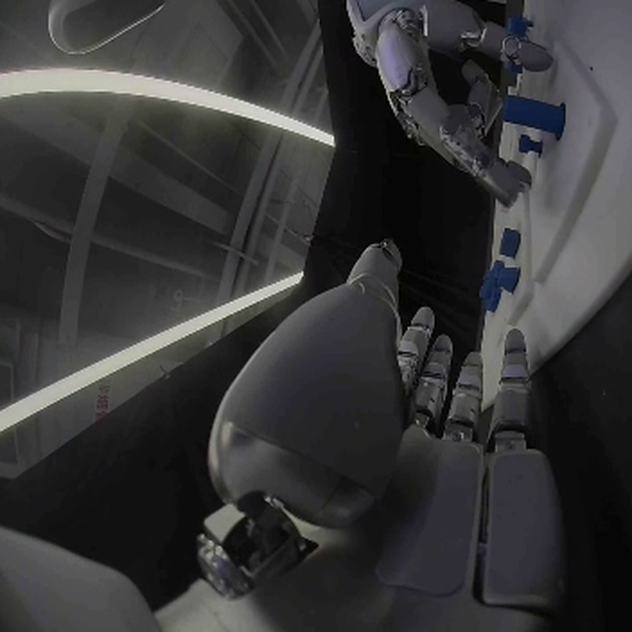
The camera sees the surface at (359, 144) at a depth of five feet.
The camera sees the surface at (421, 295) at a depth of four feet.
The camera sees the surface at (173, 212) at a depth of six feet.
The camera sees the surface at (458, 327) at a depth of three feet.
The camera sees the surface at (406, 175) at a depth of four feet.
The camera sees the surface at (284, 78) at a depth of eight feet.
